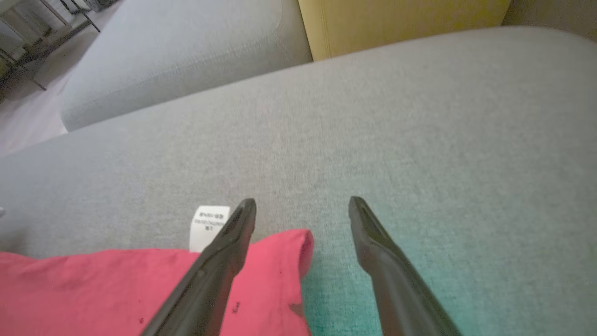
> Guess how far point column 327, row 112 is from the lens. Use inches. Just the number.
8.0
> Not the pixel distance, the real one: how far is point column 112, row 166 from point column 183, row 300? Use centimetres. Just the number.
24.2
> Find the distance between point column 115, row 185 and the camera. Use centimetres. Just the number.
21.4
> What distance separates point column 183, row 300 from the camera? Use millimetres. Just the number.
61
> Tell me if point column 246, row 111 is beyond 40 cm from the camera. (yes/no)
No
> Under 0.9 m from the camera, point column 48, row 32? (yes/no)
No
